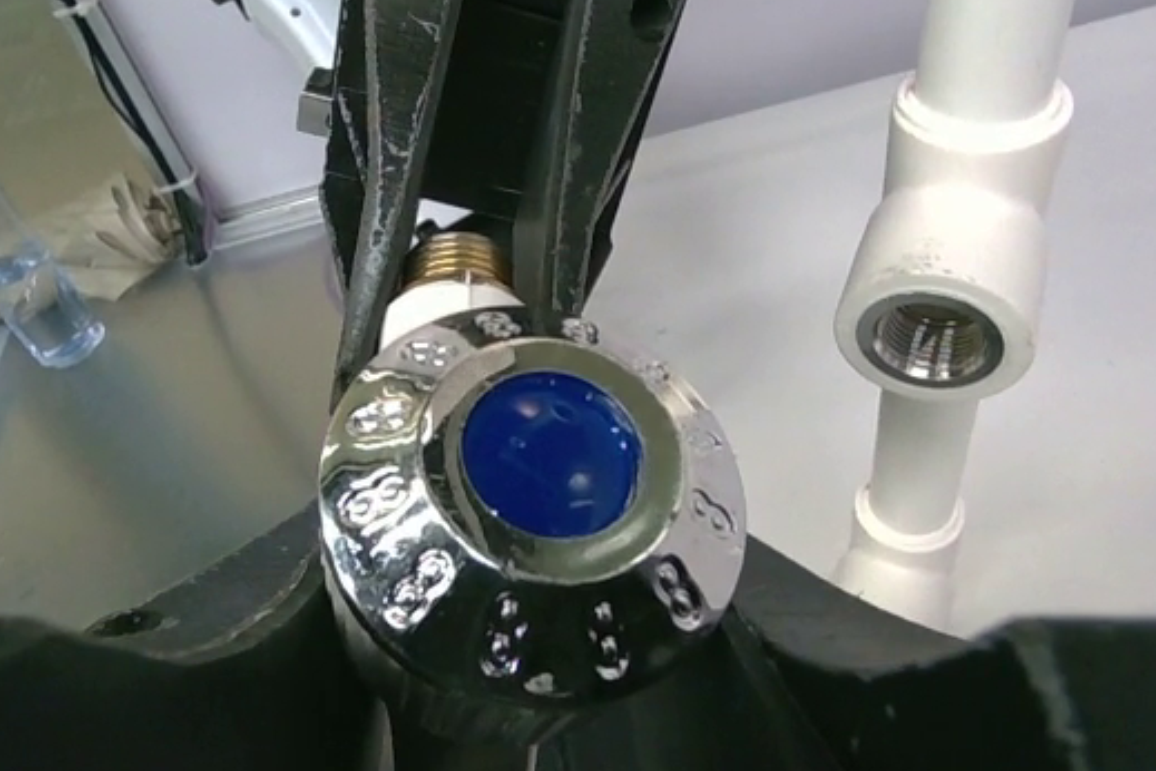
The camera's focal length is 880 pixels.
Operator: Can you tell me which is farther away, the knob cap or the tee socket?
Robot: The tee socket sits farther back.
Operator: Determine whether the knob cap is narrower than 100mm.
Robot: yep
